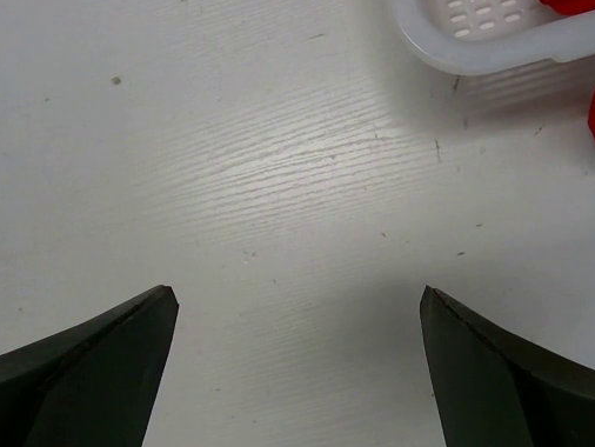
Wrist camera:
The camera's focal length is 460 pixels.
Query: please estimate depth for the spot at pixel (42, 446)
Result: about 7.8 cm
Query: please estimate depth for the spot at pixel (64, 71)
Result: about 34.2 cm
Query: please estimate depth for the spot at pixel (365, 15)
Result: about 30.6 cm
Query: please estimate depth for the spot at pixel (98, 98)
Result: about 33.8 cm
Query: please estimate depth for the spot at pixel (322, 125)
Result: about 31.2 cm
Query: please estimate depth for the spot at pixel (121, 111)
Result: about 33.6 cm
